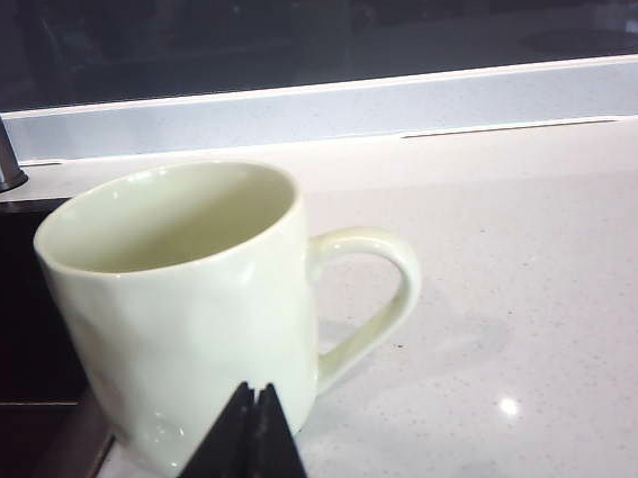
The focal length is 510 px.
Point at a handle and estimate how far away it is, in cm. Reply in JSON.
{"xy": [374, 241], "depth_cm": 16.8}
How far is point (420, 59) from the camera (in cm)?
48.5
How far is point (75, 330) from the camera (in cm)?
15.5
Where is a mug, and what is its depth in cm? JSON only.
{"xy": [181, 269], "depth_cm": 13.8}
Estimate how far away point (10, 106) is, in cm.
53.7
